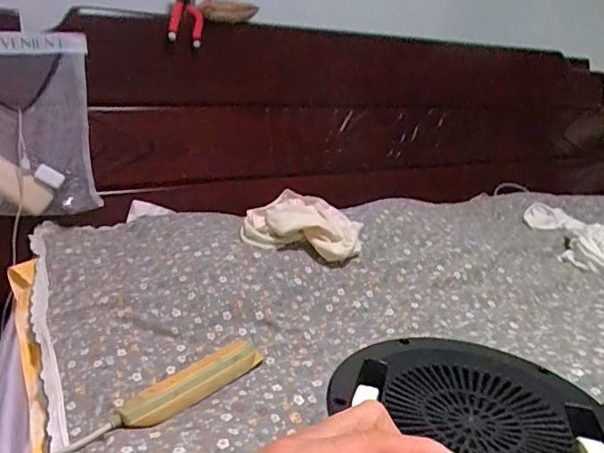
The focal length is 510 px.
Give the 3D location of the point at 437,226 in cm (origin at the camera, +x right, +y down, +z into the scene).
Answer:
(26.8, 0.1, 100.0)

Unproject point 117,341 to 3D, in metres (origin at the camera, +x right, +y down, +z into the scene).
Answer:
(-0.251, 0.157, 0.688)

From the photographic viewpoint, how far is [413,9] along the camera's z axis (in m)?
1.291

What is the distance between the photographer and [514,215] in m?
1.300

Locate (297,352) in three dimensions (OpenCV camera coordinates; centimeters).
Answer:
(-0.5, 17.0, 68.5)

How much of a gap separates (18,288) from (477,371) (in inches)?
31.89

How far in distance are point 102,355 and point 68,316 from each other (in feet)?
0.470

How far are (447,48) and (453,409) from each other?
1241 millimetres

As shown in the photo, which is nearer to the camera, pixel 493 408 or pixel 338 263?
pixel 493 408

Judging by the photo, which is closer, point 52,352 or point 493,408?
point 493,408

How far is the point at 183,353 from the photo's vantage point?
681 mm

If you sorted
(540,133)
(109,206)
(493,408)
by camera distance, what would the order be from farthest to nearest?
(540,133)
(109,206)
(493,408)

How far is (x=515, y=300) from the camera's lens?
2.737 feet

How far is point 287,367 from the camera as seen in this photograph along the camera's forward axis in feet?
2.129

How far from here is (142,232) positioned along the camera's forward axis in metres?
0.972

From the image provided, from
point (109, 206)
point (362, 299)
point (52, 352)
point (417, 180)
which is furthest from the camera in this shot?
point (417, 180)

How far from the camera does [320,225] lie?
854 mm

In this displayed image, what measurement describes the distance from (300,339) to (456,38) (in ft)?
3.444

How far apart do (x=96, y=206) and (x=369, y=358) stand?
78.4 cm

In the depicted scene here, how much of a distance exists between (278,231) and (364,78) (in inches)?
22.34

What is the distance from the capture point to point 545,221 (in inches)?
51.38

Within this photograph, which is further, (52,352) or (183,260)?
(183,260)

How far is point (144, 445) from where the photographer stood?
1.672ft
